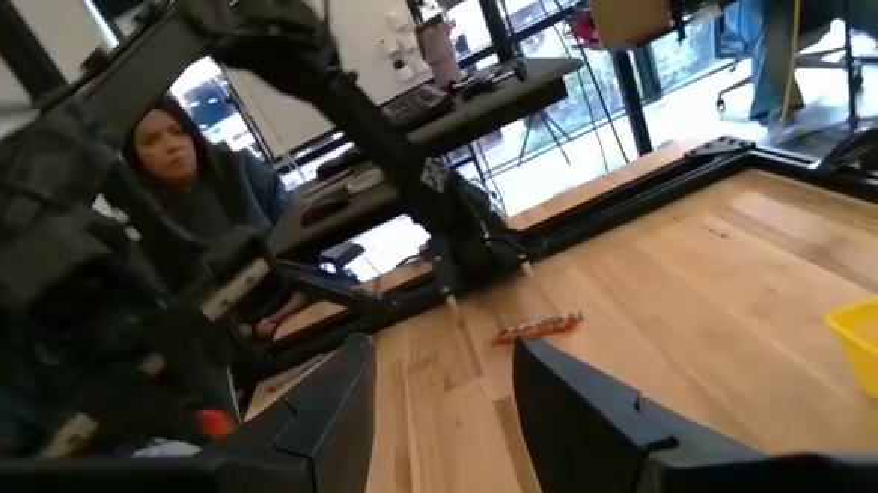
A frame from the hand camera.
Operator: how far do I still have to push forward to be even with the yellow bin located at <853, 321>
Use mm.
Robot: 181 millimeters ahead.
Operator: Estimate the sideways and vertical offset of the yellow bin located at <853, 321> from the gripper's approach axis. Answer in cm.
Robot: You'd move 27.3 centimeters right and 8.2 centimeters down.
